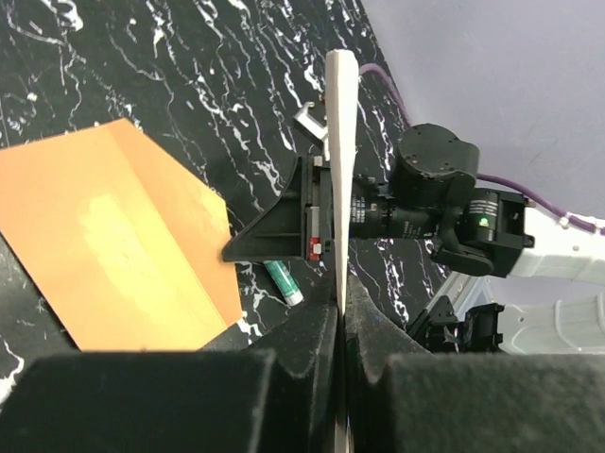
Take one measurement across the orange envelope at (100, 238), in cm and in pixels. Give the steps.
Real span: about 16.9 cm
Opposite edges: (35, 283), (193, 176)
Apparent span = sqrt((193 - 35)^2 + (283 - 176)^2) = 191 px
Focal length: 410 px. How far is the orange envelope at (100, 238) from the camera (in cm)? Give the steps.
Distance = focal length * real span / apparent span = 410 * 16.9 / 191 = 36.3 cm
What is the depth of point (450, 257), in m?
0.386
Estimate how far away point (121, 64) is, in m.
0.394
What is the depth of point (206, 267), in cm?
41.5
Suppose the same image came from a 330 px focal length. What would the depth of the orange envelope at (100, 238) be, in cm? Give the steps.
Distance = focal length * real span / apparent span = 330 * 16.9 / 191 = 29.2 cm
